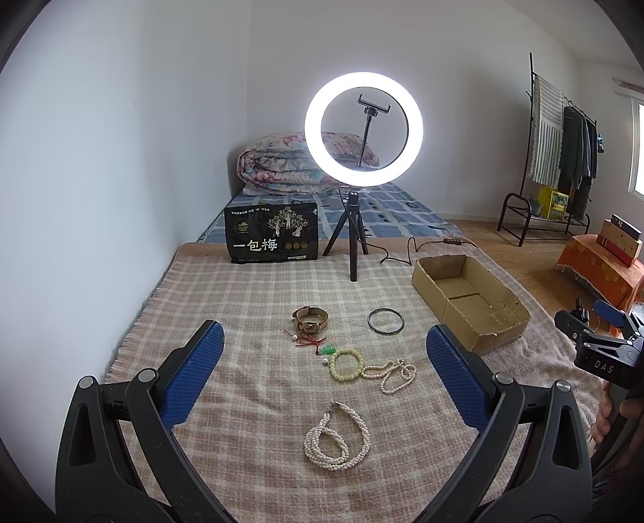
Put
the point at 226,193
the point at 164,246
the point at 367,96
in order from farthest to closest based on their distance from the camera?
the point at 226,193, the point at 164,246, the point at 367,96

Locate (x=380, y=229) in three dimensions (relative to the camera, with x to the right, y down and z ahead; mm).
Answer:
(211, -89, 883)

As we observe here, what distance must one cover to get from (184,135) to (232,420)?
76.4cm

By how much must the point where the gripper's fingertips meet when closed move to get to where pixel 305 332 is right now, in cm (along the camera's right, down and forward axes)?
(-3.1, 10.3, 29.2)

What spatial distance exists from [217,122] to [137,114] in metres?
0.613

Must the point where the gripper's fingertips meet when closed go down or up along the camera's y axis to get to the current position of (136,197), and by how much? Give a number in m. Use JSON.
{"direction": "up", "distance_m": 0.157}

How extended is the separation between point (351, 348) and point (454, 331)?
0.189 metres

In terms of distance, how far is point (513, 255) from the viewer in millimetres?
1406

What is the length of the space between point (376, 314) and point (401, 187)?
1.561 metres

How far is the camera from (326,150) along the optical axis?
1.605ft

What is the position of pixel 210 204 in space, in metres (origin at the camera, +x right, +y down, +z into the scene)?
(-0.456, -0.202, 0.920)

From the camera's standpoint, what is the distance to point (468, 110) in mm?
1511

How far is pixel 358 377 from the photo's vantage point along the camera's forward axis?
13.36 inches

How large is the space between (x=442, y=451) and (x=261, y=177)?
1.256 metres

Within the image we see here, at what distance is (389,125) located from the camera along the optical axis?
1.579 meters

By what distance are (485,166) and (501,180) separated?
26.0 cm

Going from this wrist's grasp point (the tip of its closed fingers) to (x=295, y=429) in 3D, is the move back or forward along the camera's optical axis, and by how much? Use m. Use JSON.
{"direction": "forward", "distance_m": 0.132}

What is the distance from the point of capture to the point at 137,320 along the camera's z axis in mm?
386

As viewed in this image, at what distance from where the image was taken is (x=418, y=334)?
0.410 m

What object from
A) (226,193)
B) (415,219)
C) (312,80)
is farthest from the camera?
(312,80)

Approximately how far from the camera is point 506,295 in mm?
428

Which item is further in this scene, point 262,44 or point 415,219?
point 262,44

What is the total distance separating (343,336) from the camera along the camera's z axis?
416mm

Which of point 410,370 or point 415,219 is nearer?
point 410,370

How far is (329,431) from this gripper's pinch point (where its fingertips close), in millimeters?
230

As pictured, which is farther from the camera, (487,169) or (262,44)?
(487,169)

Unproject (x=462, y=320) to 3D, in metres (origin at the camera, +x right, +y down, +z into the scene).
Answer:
(0.234, 0.112, 0.360)
